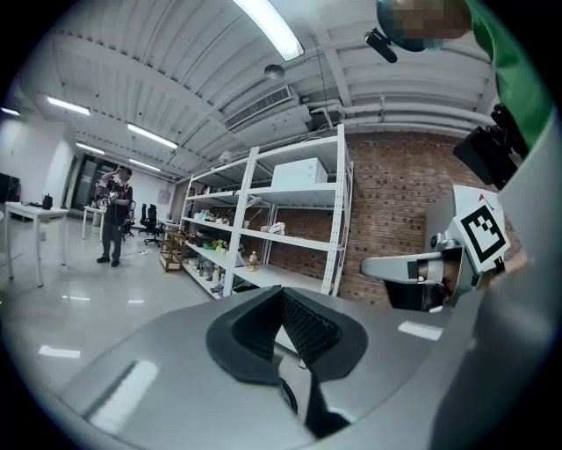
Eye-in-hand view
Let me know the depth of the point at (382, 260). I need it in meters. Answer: 0.14 meters, roughly.
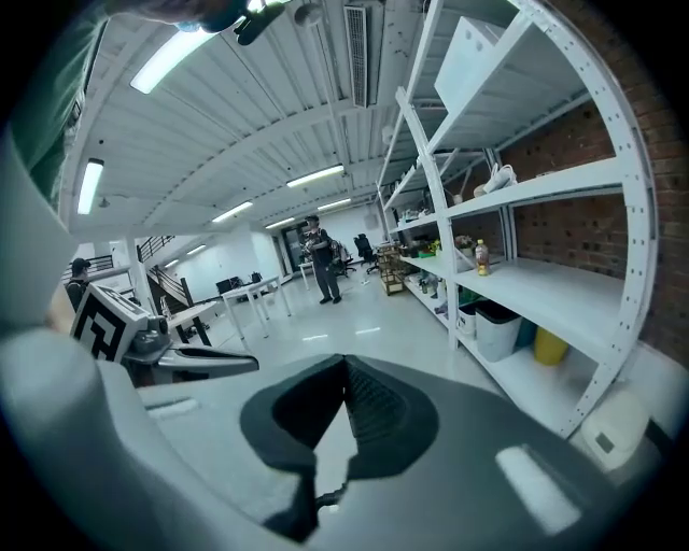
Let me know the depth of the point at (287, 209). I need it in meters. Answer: 5.27 meters, roughly.
